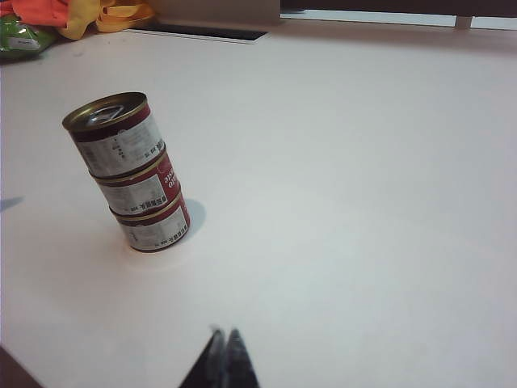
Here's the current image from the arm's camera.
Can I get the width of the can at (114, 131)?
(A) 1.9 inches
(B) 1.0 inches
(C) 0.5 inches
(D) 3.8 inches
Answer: A
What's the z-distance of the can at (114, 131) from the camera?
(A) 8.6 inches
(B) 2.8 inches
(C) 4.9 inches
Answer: A
